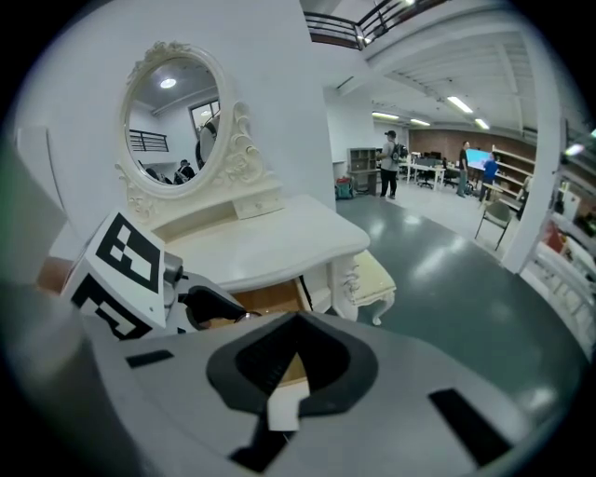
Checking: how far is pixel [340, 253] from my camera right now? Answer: Looks like 258mm.
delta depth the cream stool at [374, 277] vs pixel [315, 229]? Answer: About 272mm.
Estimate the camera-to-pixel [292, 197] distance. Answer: About 623mm.
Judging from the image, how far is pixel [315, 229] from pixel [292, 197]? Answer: Around 350mm, point to point.
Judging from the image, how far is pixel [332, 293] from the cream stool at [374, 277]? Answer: Approximately 356mm.
